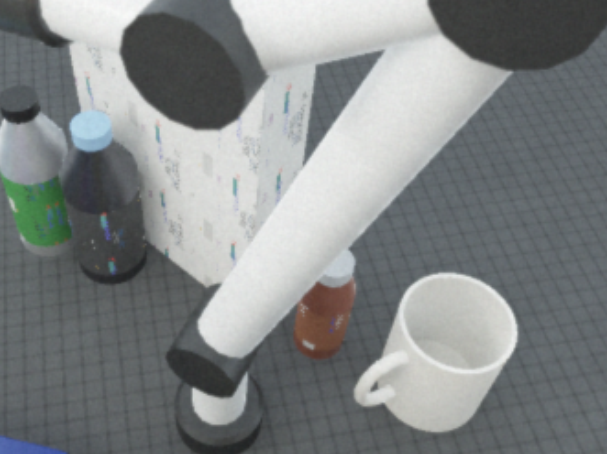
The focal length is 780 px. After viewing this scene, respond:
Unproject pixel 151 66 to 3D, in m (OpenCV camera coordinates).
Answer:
(-0.055, -0.058, 0.279)

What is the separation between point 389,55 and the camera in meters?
0.285

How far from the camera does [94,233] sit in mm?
625

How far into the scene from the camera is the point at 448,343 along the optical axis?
672 mm

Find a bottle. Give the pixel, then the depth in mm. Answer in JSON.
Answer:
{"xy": [33, 171], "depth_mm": 607}

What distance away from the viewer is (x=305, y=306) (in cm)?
61.1

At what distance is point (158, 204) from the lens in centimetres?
65.5

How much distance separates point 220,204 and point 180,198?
0.172ft

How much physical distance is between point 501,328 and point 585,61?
460 mm

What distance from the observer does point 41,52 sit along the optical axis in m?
0.865

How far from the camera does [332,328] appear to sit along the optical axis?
621 mm

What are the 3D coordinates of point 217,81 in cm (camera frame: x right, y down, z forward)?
(-3.0, -5.1, 27.1)

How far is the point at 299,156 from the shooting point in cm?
56.9
